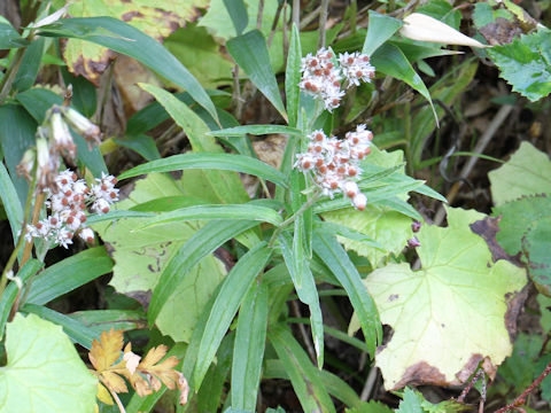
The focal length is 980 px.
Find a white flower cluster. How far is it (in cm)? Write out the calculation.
Position in the image: (72, 208)
Opposite edges: (29, 241), (111, 176)
Span in the image = sqrt((111 - 29)^2 + (241 - 176)^2) = 105 px
Actual span ≈ 4.5 cm
Depth = focal length * actual span / span in the image = 980 * 4.5 / 105 = 42.0 cm
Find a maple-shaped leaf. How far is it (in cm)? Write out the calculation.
Position in the image: (444, 306)
Opposite edges: (412, 382), (483, 215)
Span in the image = sqrt((483 - 412)^2 + (382 - 215)^2) = 181 px
Actual span ≈ 9.8 cm
Depth = focal length * actual span / span in the image = 980 * 9.8 / 181 = 53.1 cm
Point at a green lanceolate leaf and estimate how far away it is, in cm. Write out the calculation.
Position in the image: (130, 47)
Opposite edges: (61, 20), (217, 116)
Span in the image = sqrt((217 - 61)^2 + (116 - 20)^2) = 183 px
Actual span ≈ 9.4 cm
Depth = focal length * actual span / span in the image = 980 * 9.4 / 183 = 50.3 cm
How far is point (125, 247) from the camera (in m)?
0.52
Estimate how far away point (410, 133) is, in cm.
65.8
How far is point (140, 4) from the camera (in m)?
0.56
